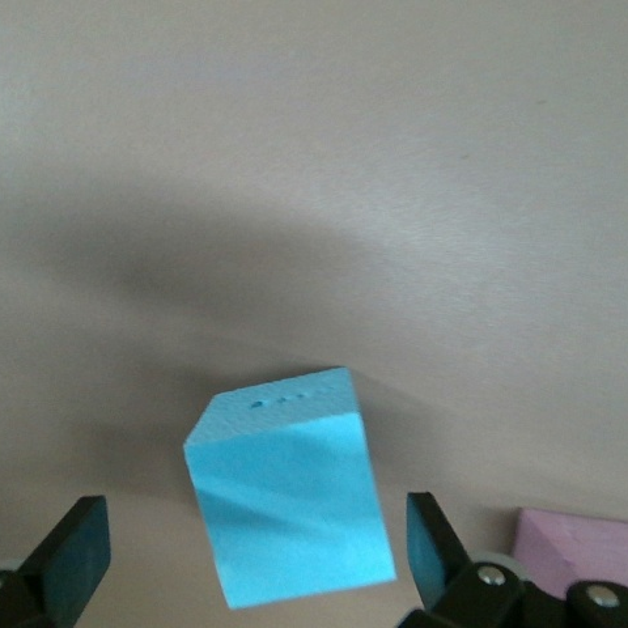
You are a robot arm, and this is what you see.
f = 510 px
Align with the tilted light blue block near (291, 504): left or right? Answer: Right.
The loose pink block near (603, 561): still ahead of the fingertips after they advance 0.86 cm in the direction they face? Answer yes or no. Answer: Yes.
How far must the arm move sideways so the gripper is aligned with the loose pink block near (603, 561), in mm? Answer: Right 129 mm.
